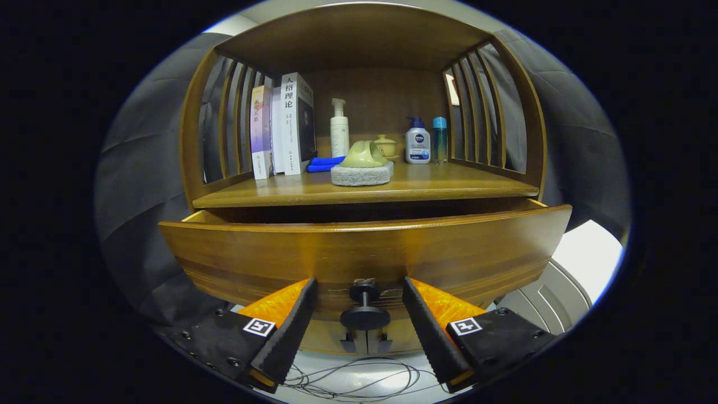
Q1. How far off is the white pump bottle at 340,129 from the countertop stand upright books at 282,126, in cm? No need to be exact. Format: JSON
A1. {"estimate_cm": 13}

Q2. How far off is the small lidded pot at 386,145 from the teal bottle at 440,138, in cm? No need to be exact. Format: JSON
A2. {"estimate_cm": 14}

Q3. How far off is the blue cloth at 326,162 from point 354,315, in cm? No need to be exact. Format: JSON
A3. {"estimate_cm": 32}

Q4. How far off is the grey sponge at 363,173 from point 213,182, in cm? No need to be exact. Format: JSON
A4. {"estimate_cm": 27}

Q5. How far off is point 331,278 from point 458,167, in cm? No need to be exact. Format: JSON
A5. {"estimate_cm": 37}

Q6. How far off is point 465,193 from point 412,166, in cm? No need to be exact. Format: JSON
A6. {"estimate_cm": 20}

